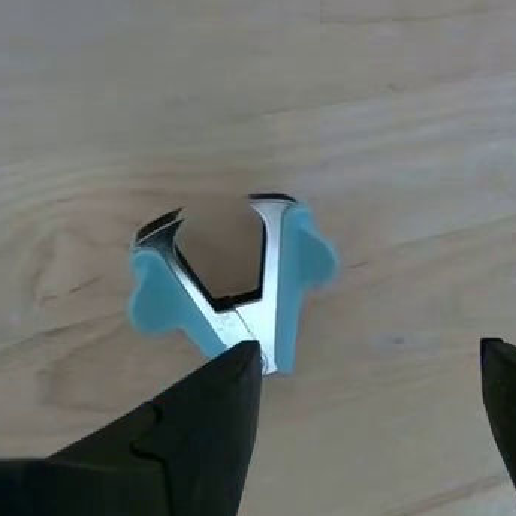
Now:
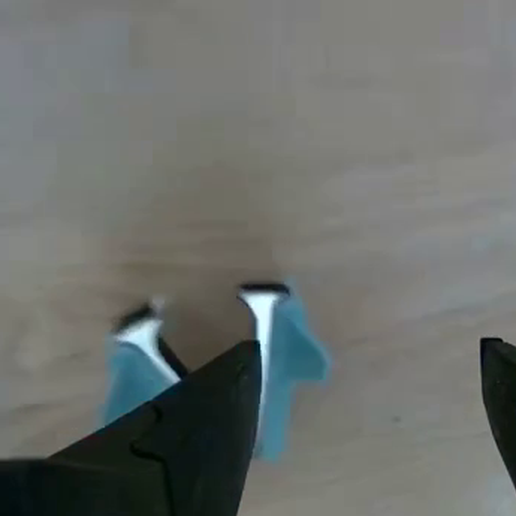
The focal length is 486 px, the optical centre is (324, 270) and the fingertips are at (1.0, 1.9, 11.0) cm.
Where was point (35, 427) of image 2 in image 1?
[61, 346]
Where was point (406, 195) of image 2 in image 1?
[398, 123]
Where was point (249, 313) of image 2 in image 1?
[258, 219]
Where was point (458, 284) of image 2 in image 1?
[450, 207]
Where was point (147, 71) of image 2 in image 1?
out of view
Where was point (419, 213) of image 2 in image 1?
[411, 139]
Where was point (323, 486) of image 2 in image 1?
[334, 405]
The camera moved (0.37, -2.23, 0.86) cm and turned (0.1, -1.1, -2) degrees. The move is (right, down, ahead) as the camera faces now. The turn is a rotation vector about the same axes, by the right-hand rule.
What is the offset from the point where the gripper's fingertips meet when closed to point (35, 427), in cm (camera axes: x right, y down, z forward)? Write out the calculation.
Same point in image 1: (61, 346)
Lens distortion: small
With the camera's turn undone = (61, 346) rotated by (-0.1, 1.1, 2) degrees = (70, 337)
Parallax in y = 337 − 427 = -90 px
Pixels from centre = 337 − 270 = 67 px
Depth = (focal length × move down − pixels from centre × move ahead) ÷ parallax = (486 × (-2.23) − 67 × 0.86) ÷ (-90) = (-1083.78 − 57.62) ÷ (-90) = -1141.4 ÷ (-90) = 12.7 cm
Right of the camera = (x − centre x) × depth ÷ focal length = (35 − 324) × 12.7 ÷ 486 = -7.6 cm
Down from the camera = (y − centre y) × depth ÷ focal length = (427 − 270) × 12.7 ÷ 486 = 4.1 cm
From the fingertips = (right, down, depth) − fingertips = (-7.6, 4.1, 12.7) − (1.0, 1.9, 11.0) = (-8.6, 2.2, 1.7) cm
Between the fingers? no
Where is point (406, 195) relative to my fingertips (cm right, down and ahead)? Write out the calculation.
Same point in image 1: (398, 123)
Lens distortion: small
With the camera's turn undone = (398, 123) rotated by (-0.1, 1.1, 2) degrees = (413, 126)
Parallax in y = 126 − 195 = -69 px
Pixels from centre = 126 − 270 = -144 px
Depth = (focal length × move down − pixels from centre × move ahead) ÷ parallax = (486 × (-2.23) − (-144) × 0.86) ÷ (-69) = (-1083.78 − (-123.84)) ÷ (-69) = -959.94 ÷ (-69) = 13.9 cm
Right of the camera = (x − centre x) × depth ÷ focal length = (406 − 324) × 13.9 ÷ 486 = 2.3 cm
Down from the camera = (y − centre y) × depth ÷ focal length = (195 − 270) × 13.9 ÷ 486 = -2.1 cm
From the fingertips = (right, down, depth) − fingertips = (2.3, -2.1, 13.9) − (1.0, 1.9, 11.0) = (1.3, -4.0, 2.9) cm
Between the fingers? no
